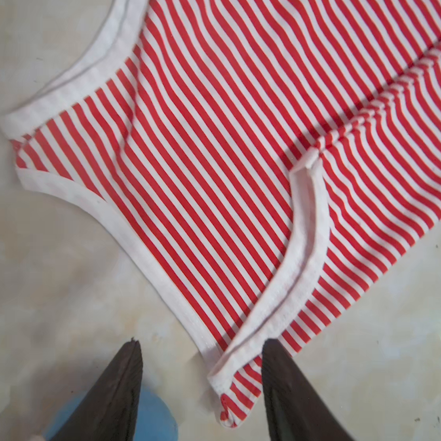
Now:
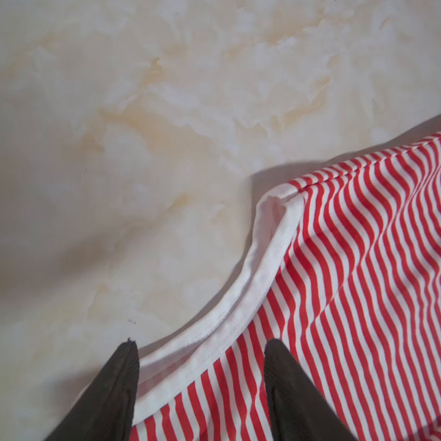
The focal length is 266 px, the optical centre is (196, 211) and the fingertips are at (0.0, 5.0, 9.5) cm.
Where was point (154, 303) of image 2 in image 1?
[53, 41]
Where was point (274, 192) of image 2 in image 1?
out of view
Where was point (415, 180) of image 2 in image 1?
out of view
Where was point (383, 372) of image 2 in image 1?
[297, 51]
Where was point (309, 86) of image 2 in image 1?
out of view
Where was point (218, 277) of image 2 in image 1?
[103, 3]
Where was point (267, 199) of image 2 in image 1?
out of view
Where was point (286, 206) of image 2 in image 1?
out of view
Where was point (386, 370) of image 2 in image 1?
[300, 48]
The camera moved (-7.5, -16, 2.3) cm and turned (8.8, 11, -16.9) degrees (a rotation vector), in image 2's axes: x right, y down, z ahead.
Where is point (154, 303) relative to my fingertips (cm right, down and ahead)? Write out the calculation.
Match in image 1: (53, 41)
Lens distortion: small
Corrected for the turn = (53, 41) rotated by (-8.8, -11, 16.9) degrees = (52, 39)
Shift in y = 39 − 303 = -264 px
Pixels from centre = 39 − 211 = -172 px
Depth = (focal length × move down − pixels from centre × move ahead) / shift = (266 × (-16) − (-172) × 2.3) / (-264) = (-4256 − (-395.6)) / (-264) = -3860.4 / (-264) = 14.6 cm
Right of the camera ≈ -2.3 cm
Down from the camera ≈ 4.8 cm
Offset = (right, down, depth) − fingertips = (-2.3, 4.8, 14.6) − (0.0, 5.0, 9.5) = (-2.3, -0.2, 5.1) cm
Between the fingers? no
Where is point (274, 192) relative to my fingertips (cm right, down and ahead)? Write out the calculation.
Match in image 1: out of view, so can't triangulate
Estimated depth ≈ 15.8 cm
Right of the camera = (x − centre x) × depth / focal length = (274 − 196) × 15.8 / 266 = 4.6 cm
Down from the camera = (y − centre y) × depth / focal length = (192 − 211) × 15.8 / 266 = -1.1 cm
Offset = (right, down, depth) − fingertips = (4.6, -1.1, 15.8) − (0.0, 5.0, 9.5) = (4.6, -6.1, 6.3) cm
Between the fingers? no
